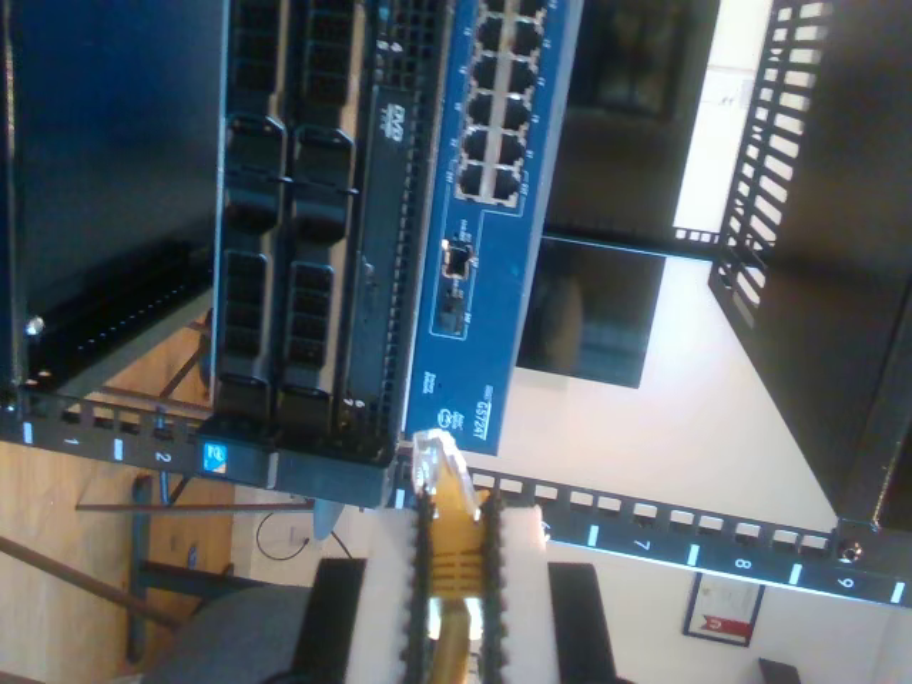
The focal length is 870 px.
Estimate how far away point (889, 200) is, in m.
0.380
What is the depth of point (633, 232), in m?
1.028
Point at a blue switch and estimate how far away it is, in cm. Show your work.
Pixel: (492, 215)
Edges: (430, 210), (541, 229)
Size in the image = √((541 - 430)² + (229 - 210)²) = 113 px
Physical size ≈ 4.8 cm
Distance from the camera = focal length × physical size / size in the image = 870 × 4.8 / 113 = 37.0 cm
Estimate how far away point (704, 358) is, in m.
2.864
